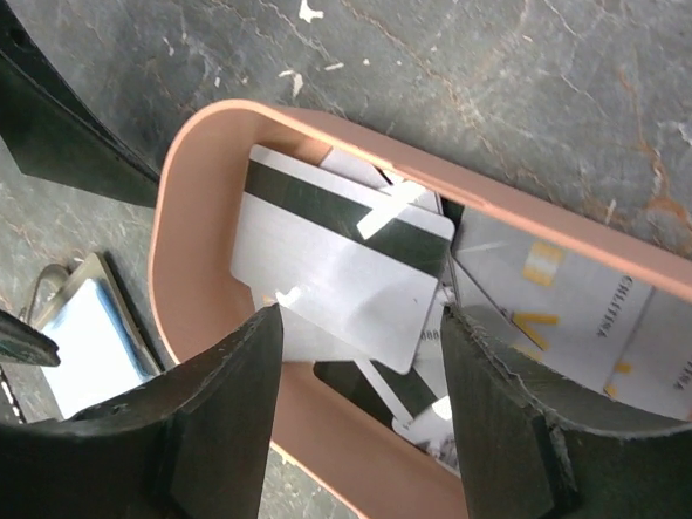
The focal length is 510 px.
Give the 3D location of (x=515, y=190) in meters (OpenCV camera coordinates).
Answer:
(0.049, -0.020, 0.143)

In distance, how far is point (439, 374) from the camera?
160 mm

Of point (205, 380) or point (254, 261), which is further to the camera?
point (254, 261)

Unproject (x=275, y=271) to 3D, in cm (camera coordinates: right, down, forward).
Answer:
(-2.6, 0.4, 19.1)

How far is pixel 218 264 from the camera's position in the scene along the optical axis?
0.661 feet

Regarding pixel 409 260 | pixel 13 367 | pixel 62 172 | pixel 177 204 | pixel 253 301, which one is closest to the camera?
pixel 409 260

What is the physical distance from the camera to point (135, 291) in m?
0.268

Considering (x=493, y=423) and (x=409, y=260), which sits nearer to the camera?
(x=493, y=423)

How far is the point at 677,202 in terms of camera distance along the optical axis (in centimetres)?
12.8

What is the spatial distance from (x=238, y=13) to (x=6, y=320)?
0.137 m

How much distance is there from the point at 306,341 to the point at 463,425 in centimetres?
8.3

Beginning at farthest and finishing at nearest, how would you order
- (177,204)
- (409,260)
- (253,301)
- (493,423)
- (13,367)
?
1. (13,367)
2. (253,301)
3. (177,204)
4. (409,260)
5. (493,423)

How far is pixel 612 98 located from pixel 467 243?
5.5 cm

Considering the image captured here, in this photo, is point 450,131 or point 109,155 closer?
point 450,131

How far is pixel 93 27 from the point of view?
0.822ft

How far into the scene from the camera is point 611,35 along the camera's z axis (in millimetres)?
130

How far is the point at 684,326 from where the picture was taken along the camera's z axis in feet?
0.408

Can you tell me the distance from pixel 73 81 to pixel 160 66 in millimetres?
71

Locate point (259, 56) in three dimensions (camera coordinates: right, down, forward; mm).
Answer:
(-33, -78, 196)

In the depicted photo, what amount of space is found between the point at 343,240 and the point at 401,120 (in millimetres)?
44

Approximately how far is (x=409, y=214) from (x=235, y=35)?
0.355ft

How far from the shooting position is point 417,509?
154 mm

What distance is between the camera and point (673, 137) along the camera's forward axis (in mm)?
126
